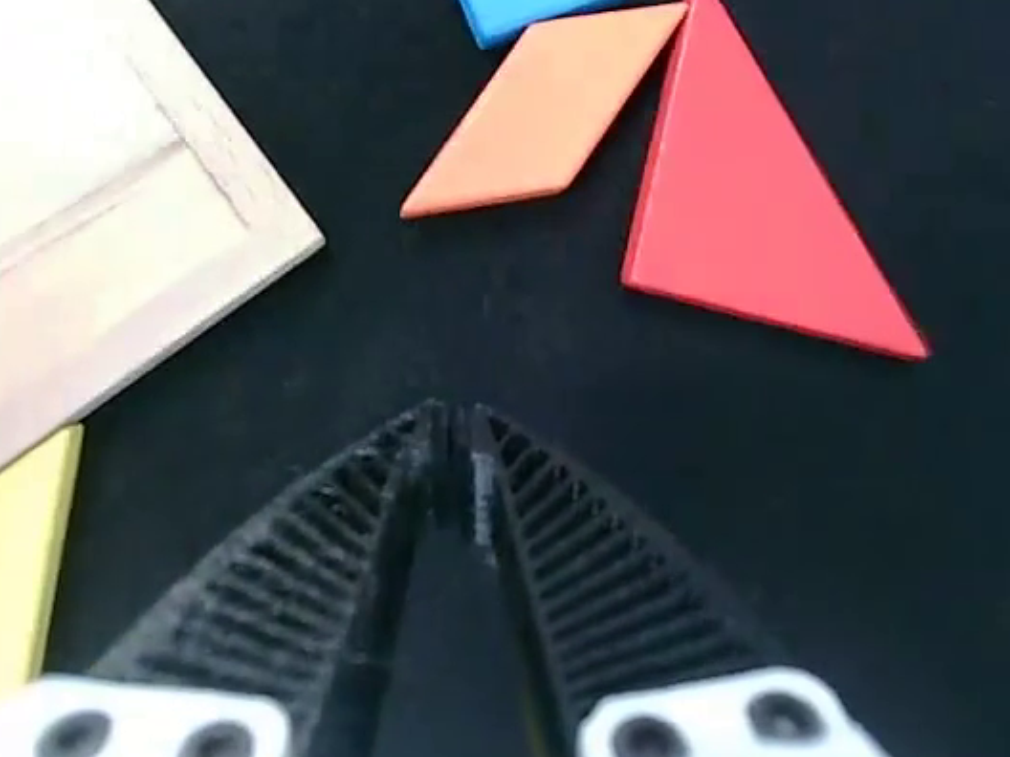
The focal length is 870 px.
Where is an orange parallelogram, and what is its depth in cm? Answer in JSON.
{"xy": [542, 104], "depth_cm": 17.7}
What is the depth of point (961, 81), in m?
0.19
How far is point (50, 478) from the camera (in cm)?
16.5
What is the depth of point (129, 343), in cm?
16.8
